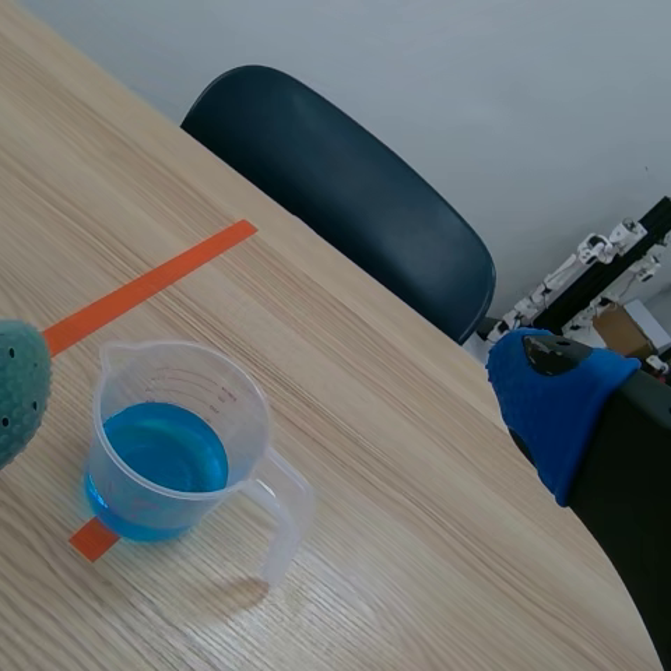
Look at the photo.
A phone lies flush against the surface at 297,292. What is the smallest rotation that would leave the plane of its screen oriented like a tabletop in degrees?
~0°
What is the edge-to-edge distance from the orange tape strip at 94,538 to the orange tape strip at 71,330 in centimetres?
~11.9 centimetres
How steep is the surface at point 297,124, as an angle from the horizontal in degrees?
~55°
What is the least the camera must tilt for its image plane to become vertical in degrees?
~39°
